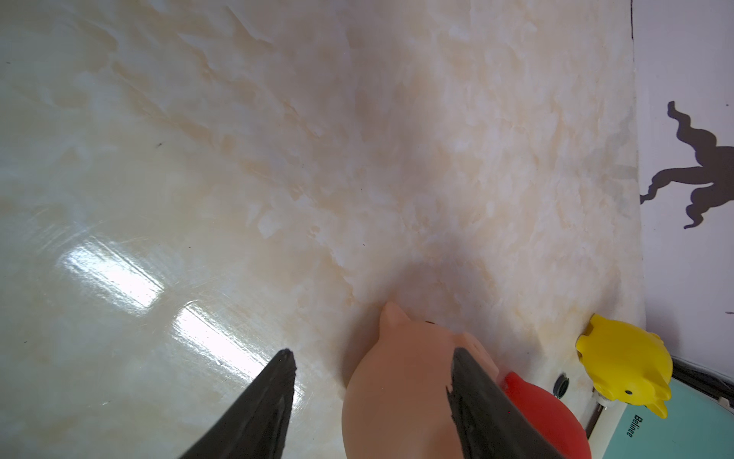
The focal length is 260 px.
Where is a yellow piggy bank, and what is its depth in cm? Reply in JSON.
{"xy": [625, 357], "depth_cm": 38.9}
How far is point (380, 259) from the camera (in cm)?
21.3
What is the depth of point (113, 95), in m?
0.122
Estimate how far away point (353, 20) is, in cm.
16.7
